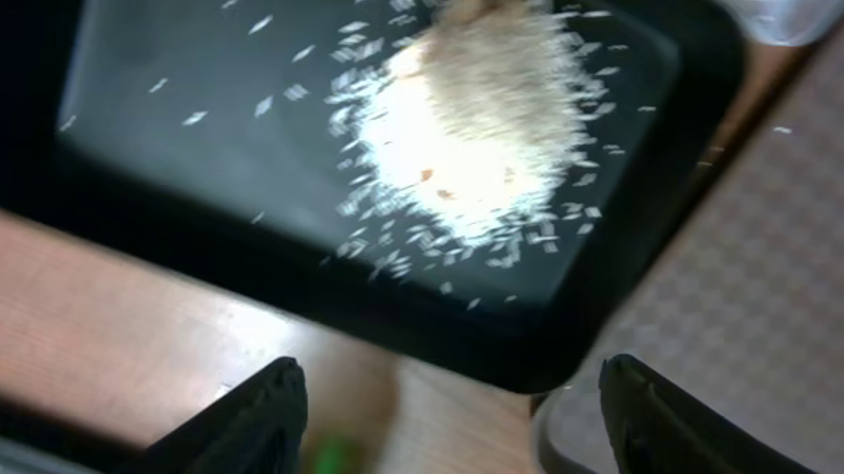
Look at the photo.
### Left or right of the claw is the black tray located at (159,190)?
Left.

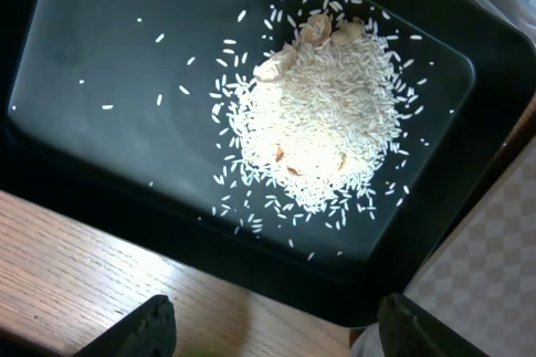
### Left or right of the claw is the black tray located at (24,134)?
Left.

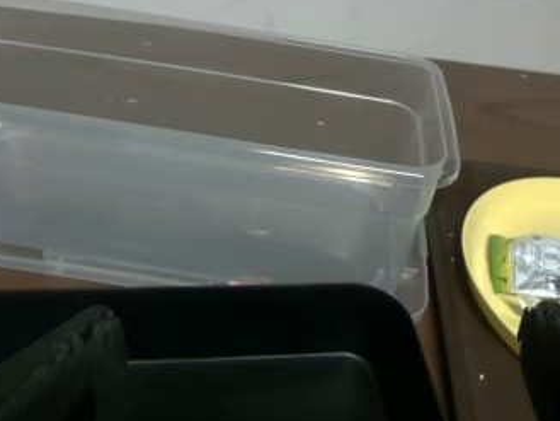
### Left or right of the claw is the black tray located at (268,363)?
Left.

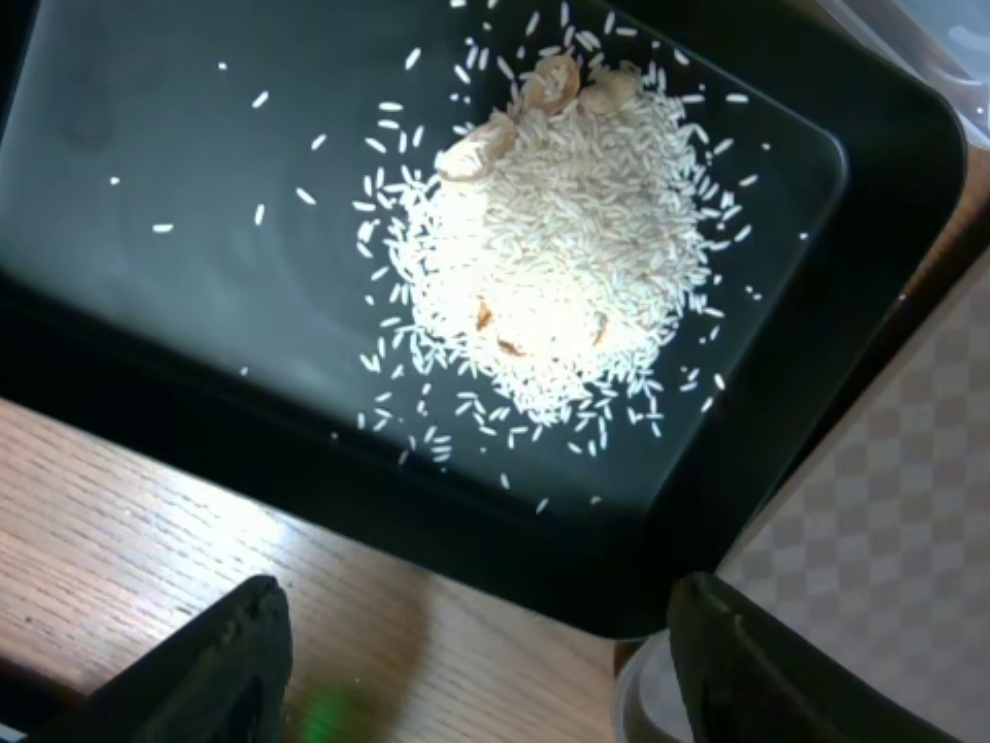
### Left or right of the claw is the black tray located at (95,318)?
Left.

